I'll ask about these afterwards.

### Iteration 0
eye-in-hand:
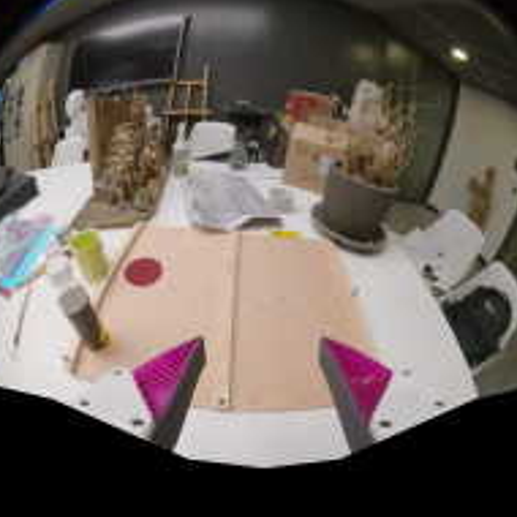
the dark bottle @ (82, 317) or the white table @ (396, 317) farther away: the white table

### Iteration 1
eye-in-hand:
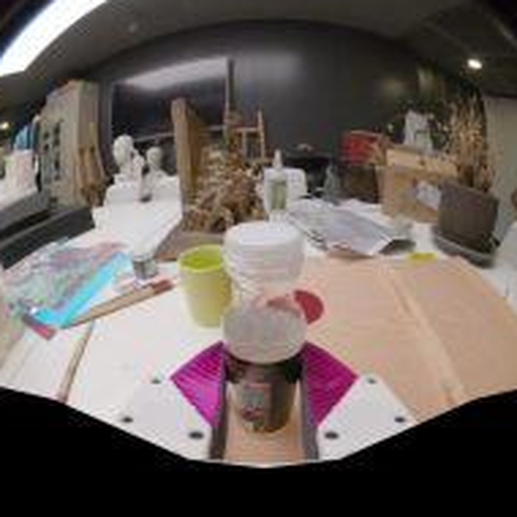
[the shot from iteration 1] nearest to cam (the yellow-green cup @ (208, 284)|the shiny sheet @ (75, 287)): the yellow-green cup

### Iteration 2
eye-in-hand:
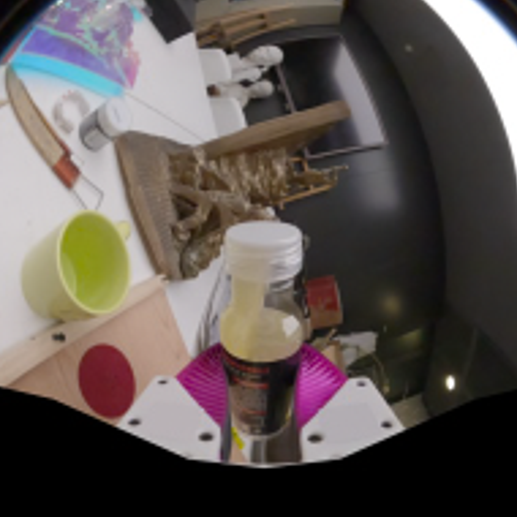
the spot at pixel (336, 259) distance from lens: 240 cm
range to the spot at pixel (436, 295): 238 cm
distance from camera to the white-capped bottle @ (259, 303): 11 cm

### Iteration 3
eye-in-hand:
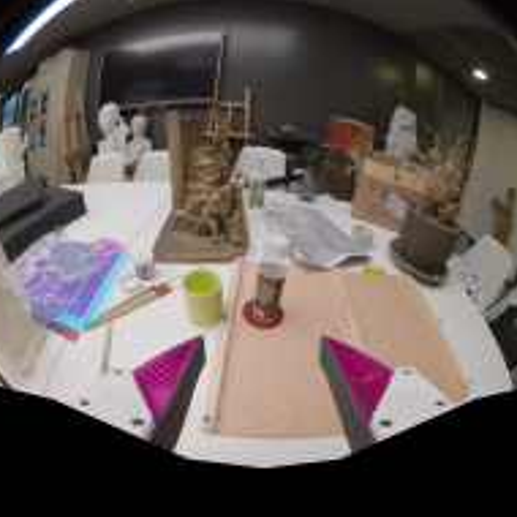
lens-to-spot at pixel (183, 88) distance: 186 cm
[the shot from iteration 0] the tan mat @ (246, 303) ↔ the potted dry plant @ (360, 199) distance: 41 cm
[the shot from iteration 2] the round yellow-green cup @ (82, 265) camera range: 18 cm
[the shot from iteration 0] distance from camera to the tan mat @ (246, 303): 47 cm
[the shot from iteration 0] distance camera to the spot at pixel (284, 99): 209 cm
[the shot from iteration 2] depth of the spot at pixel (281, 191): 52 cm
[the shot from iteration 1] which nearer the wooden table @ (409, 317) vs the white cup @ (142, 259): the wooden table
